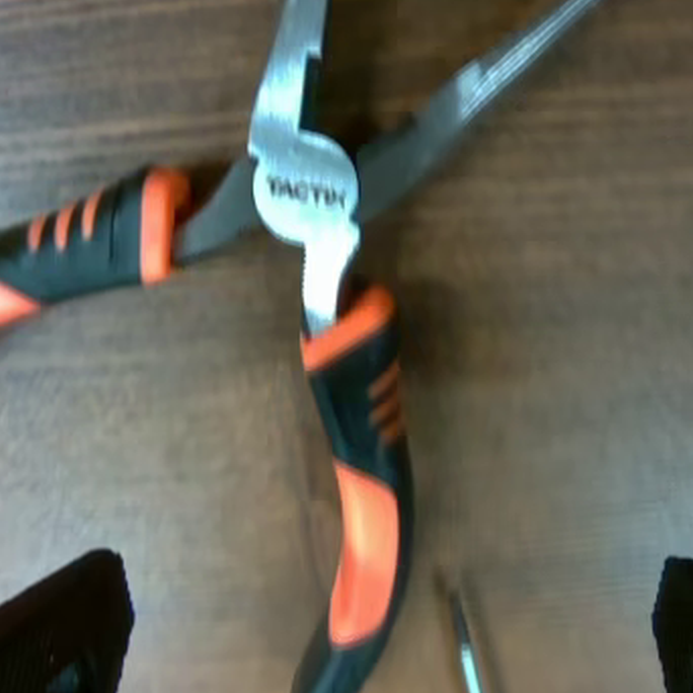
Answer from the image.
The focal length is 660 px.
Right now, the orange-and-black tool handle at <94, 246> is 0.067 m from the gripper tips.
